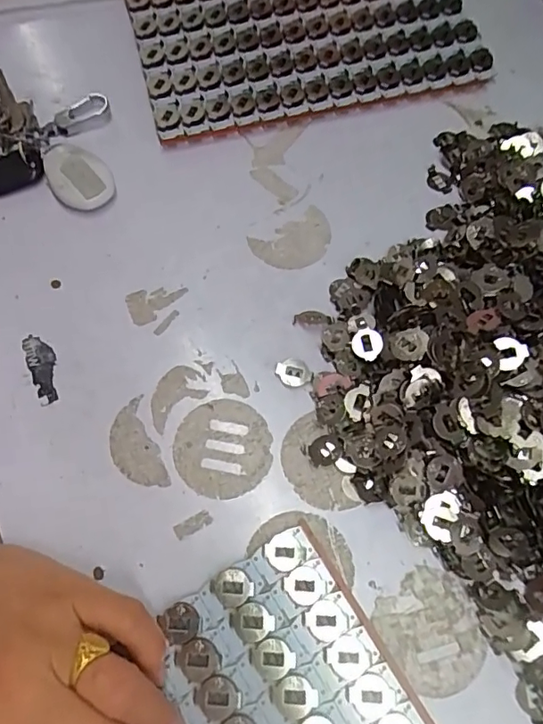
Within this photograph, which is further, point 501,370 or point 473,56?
point 473,56

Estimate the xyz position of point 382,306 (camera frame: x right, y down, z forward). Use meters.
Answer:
(0.066, -0.033, 0.314)

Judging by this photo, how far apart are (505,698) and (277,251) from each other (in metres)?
0.302

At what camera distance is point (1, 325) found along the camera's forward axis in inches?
12.25

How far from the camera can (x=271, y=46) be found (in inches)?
14.95

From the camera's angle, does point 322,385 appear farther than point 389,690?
Yes

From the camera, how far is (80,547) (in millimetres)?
266

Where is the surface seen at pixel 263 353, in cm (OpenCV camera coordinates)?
(-0.5, -0.5, 30.8)

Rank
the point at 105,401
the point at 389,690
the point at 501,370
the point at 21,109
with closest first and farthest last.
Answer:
the point at 389,690 < the point at 501,370 < the point at 105,401 < the point at 21,109

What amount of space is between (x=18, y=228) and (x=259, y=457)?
0.222m

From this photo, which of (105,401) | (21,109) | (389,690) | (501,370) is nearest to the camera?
(389,690)

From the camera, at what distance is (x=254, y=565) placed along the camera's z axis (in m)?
0.264

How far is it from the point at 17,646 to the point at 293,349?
0.194 meters

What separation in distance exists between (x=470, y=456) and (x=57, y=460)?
22.0 centimetres

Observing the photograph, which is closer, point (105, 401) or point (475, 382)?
point (475, 382)

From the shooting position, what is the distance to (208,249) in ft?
1.095

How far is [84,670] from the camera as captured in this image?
0.203 m

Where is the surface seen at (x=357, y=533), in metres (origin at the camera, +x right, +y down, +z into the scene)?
(0.045, 0.089, 0.274)

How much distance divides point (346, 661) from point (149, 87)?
1.232ft

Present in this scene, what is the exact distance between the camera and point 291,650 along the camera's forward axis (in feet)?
0.812

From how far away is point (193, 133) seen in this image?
36.3 centimetres

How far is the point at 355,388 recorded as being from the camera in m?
0.294

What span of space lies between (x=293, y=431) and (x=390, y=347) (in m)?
0.072
